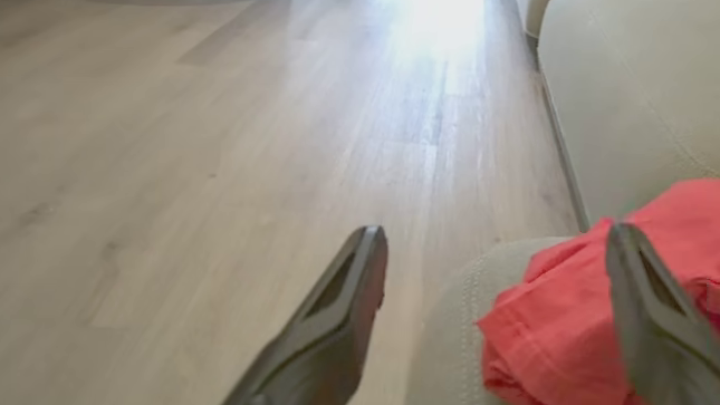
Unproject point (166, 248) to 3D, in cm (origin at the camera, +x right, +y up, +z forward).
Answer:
(-30.1, -7.0, 99.7)

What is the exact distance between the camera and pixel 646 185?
61.7cm

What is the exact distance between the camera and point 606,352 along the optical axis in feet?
0.712

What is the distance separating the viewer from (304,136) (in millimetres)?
1307

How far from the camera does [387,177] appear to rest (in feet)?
3.838

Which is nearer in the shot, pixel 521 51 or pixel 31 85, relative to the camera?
pixel 31 85

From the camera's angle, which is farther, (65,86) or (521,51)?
(521,51)

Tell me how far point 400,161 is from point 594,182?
495 millimetres

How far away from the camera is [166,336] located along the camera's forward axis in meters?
0.842

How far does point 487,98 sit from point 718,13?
0.632 meters

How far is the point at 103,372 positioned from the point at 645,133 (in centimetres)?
75.4

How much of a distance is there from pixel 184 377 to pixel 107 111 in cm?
82.3

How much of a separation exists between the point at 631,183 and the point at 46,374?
76.9cm

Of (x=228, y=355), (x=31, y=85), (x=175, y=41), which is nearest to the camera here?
(x=228, y=355)

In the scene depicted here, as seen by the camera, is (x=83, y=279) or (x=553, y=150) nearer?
(x=83, y=279)

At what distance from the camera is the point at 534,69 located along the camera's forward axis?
66.49 inches

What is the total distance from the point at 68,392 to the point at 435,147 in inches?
31.20

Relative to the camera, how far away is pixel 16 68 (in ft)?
5.209

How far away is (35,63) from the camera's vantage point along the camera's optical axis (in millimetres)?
1615

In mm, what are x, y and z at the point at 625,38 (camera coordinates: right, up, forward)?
(474, 295, 912)

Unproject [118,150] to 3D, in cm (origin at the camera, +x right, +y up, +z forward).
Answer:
(-47.5, 11.1, 125.0)

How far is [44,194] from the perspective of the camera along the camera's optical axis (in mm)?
1123

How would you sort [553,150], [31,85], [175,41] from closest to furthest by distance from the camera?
[553,150], [31,85], [175,41]
